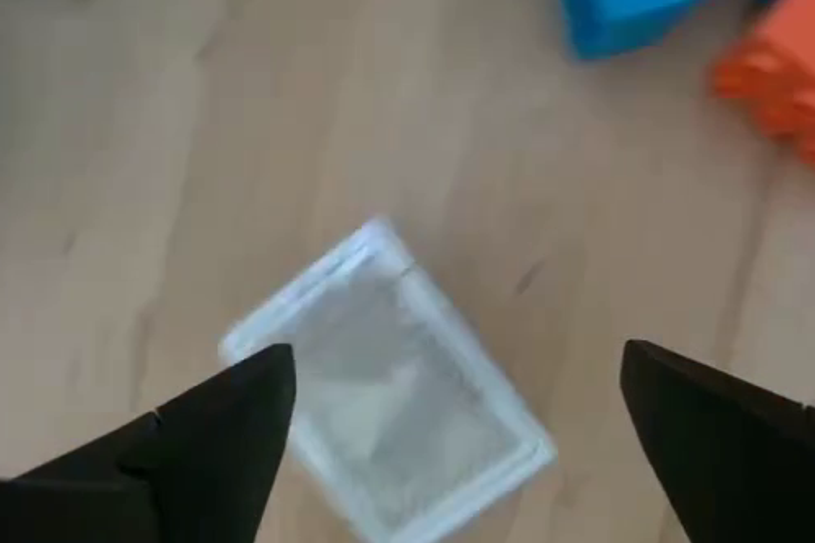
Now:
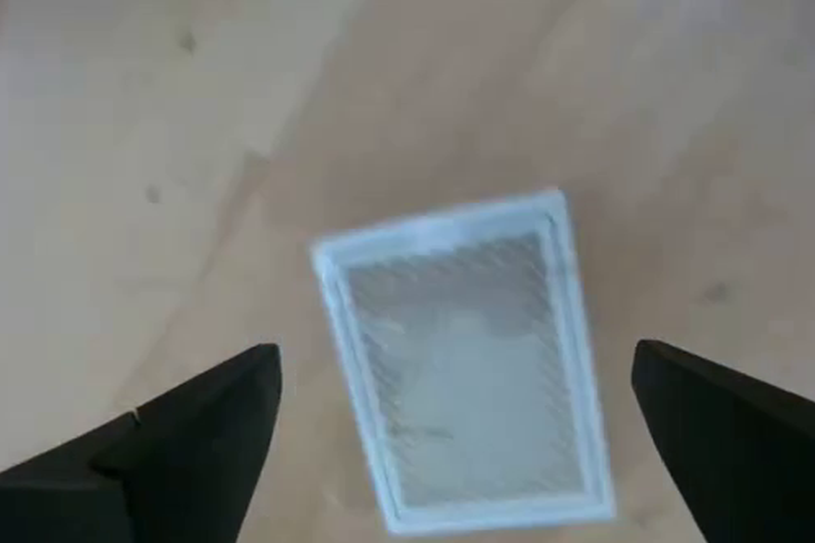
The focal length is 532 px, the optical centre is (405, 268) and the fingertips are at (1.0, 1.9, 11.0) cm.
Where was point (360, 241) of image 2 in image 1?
[254, 318]
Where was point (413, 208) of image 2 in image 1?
[282, 277]
